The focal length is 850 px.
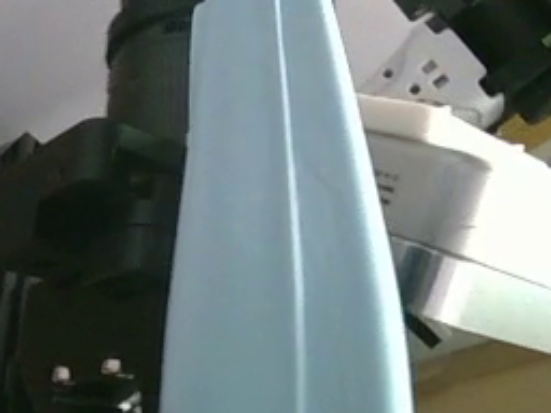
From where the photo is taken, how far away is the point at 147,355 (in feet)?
0.550

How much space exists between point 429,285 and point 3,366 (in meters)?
0.454

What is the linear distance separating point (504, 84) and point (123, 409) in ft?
1.087

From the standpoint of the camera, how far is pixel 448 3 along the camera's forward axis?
0.780 feet

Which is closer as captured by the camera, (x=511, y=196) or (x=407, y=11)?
(x=511, y=196)

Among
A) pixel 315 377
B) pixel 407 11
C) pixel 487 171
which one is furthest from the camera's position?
pixel 407 11

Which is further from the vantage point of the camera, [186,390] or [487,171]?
[487,171]

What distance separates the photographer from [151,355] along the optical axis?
16.7 centimetres

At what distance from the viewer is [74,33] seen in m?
0.740

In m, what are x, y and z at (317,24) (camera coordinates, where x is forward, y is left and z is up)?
(0.083, -0.004, 0.018)

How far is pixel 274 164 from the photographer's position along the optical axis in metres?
0.070

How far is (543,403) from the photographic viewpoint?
3.628 metres

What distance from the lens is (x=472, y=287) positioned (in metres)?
0.124

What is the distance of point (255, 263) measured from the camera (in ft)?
0.209

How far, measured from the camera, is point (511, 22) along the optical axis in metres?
0.462

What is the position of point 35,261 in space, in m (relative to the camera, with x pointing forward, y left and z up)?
(0.176, 0.050, -0.011)

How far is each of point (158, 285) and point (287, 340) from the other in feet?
0.341

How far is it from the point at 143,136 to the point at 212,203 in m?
0.095

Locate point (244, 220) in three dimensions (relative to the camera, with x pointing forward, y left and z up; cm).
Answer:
(6.6, 0.2, -0.1)

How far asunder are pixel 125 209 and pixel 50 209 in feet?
0.057

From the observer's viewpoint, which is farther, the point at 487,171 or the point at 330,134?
the point at 487,171

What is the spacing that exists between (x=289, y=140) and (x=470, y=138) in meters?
0.063

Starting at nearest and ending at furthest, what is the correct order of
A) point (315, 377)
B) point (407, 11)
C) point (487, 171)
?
point (315, 377) → point (487, 171) → point (407, 11)
